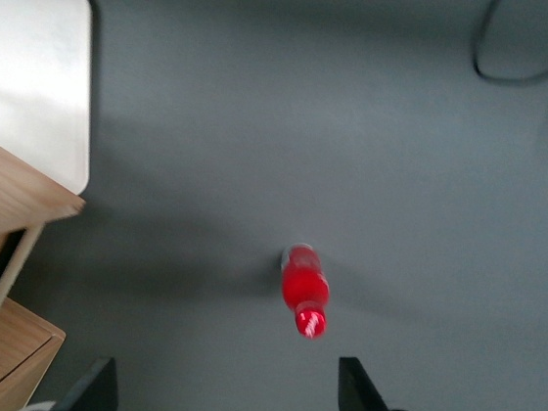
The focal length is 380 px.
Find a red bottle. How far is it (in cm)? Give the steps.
Pixel: (304, 284)
Edges: (282, 291), (328, 291)
Span in pixels = 328 - 282 = 46 px
True span ~ 5.0 cm
Distance = focal length * true span / span in pixels = 380 * 5.0 / 46 = 41.3 cm
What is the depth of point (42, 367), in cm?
55.2
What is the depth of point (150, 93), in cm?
48.8
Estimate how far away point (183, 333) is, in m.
0.571
